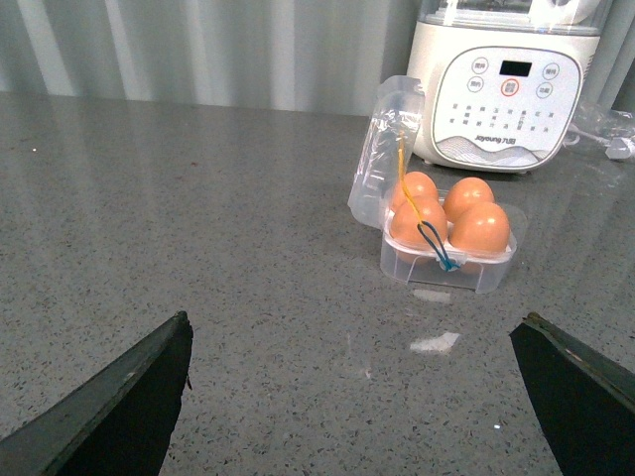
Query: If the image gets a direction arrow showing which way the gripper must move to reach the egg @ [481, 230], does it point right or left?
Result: Right.
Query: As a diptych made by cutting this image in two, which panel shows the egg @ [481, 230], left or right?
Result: Right.
